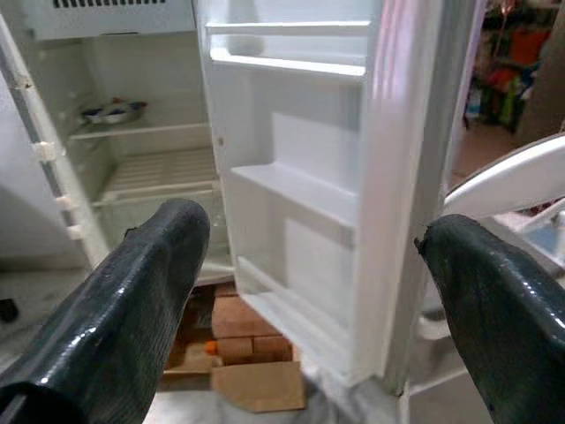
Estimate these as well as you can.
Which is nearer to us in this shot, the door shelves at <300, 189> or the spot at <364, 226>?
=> The spot at <364, 226> is nearer the lens.
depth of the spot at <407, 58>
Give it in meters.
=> 0.350 m or so.
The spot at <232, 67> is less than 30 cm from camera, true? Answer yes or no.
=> No.
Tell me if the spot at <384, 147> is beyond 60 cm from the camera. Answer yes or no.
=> No.
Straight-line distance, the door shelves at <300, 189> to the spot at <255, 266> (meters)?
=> Best guess: 0.277 m.
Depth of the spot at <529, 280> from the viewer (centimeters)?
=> 6.6 cm from the camera.
